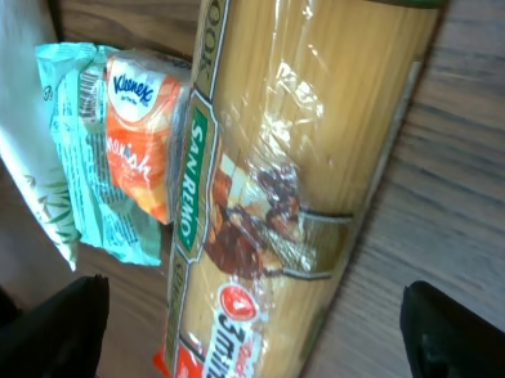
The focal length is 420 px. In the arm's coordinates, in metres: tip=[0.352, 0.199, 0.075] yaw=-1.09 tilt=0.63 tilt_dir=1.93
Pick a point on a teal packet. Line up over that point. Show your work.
Teal packet: pixel (120, 230)
Spot straight below the gripper: (366, 194)
Gap right in the picture ≈ -0.136 m
Gap up in the picture ≈ -0.059 m
Picture right, in the arm's axes = (cos(yaw), sin(yaw)) = (cos(-1.09), sin(-1.09)) = (0.462, -0.887)
Picture up, in the arm's axes = (-sin(yaw), cos(yaw)) = (0.887, 0.462)
Move = gap right × picture right + gap up × picture up = -0.136 × (0.462, -0.887) + (-0.059) × (0.887, 0.462) = (-0.115, 0.093) m
Goal = tip + move = (0.352, 0.199) + (-0.115, 0.093) = (0.237, 0.292) m
Length of the move = √((-0.115)² + 0.093²) = 0.148 m
Lined up before the move (within 0.02 m)? 0.148 ≥ 0.02, so no
